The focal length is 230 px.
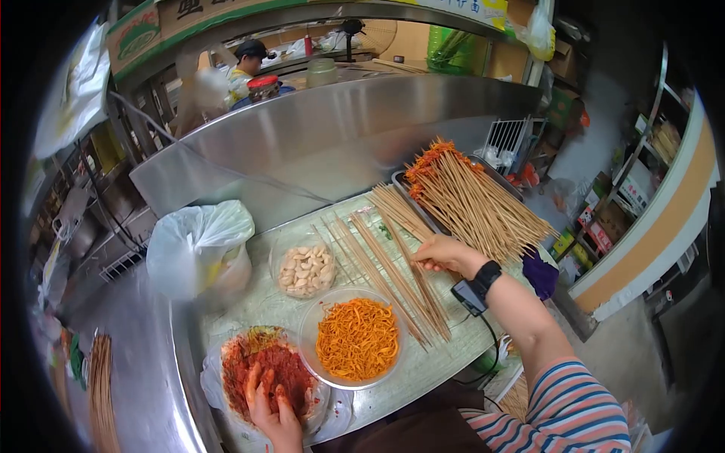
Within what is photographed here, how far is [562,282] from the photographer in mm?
1067

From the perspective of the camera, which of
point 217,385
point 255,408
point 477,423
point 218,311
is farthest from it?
point 218,311

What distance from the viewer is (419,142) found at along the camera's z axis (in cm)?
74.3

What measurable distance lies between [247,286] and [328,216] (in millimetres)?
293

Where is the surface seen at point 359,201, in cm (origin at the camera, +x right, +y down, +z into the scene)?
(-4.0, -11.2, 67.7)

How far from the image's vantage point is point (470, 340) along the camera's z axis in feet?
1.440

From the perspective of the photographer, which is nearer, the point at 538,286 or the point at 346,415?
the point at 346,415

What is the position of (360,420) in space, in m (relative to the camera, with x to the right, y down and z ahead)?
(-0.024, 0.340, 0.338)

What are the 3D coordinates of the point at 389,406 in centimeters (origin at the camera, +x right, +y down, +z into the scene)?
(3.0, 31.7, 35.7)

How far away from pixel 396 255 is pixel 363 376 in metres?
0.309

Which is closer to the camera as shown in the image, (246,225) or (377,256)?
(246,225)

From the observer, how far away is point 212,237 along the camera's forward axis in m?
0.379

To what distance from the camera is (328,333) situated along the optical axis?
0.371m

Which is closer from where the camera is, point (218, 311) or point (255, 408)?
point (255, 408)

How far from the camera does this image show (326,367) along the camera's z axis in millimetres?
335

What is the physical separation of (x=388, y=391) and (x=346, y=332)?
0.157 meters

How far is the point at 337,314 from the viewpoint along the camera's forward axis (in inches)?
15.28

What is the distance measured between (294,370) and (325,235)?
1.127ft

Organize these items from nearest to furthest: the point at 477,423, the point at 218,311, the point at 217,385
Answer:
the point at 477,423 → the point at 217,385 → the point at 218,311

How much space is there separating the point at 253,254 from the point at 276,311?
18.1 centimetres

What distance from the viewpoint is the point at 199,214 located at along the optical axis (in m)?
0.396

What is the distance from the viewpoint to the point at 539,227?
0.529 m

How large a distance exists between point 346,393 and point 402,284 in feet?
0.883
